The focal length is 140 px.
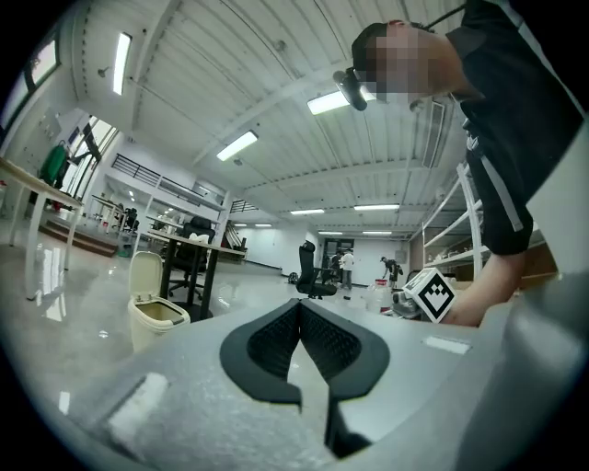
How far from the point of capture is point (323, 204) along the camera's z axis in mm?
4799

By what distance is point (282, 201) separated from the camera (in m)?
5.153

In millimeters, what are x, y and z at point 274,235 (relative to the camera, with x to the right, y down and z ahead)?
(-934, 177, 5891)

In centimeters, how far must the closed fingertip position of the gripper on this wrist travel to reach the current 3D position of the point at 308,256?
214.7

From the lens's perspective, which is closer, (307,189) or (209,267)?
(209,267)

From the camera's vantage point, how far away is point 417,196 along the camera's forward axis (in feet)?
10.018

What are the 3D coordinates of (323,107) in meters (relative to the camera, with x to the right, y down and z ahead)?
(0.321, -1.493, 1.315)

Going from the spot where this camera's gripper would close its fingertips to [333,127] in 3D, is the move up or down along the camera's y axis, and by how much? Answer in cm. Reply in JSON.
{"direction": "up", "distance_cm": 176.1}

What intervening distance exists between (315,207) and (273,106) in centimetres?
374.4

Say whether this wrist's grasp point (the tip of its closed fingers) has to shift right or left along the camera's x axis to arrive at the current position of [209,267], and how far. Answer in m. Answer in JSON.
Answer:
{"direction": "left", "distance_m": 0.801}

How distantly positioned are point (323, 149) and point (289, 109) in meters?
1.008

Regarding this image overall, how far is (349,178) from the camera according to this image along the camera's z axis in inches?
124.85

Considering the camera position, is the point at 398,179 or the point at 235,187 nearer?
the point at 398,179

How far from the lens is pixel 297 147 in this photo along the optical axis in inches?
99.04

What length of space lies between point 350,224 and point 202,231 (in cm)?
571.2

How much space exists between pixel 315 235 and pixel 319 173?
3.324 meters

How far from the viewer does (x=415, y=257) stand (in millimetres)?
4778

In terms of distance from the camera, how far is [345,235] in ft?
20.059

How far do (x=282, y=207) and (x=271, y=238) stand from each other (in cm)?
143.8

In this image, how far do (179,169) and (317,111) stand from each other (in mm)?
8841

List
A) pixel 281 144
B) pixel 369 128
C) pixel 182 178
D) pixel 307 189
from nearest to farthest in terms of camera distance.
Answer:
1. pixel 369 128
2. pixel 281 144
3. pixel 307 189
4. pixel 182 178

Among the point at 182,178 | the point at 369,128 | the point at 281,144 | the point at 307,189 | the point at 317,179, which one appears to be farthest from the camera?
the point at 182,178

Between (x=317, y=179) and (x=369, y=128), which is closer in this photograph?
(x=369, y=128)

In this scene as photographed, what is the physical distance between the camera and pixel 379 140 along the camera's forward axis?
1.915 metres

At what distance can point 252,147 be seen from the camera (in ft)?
8.718

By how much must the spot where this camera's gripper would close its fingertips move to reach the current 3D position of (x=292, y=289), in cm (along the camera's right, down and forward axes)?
(-13.2, 159.3, 368.5)

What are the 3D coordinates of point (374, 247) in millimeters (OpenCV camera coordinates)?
(3411, 711, 5638)
